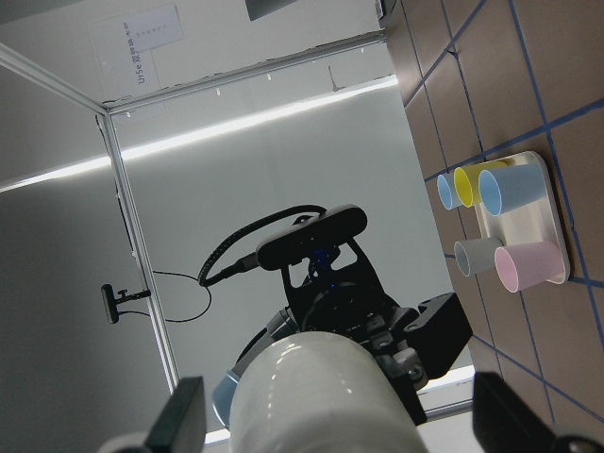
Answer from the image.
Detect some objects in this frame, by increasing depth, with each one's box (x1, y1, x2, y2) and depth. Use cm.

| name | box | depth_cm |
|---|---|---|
| pink cup | [495, 242, 564, 293] | 68.1 |
| white tray | [475, 151, 570, 284] | 74.1 |
| yellow cup | [454, 160, 507, 208] | 79.2 |
| light gray cup | [454, 238, 502, 277] | 89.9 |

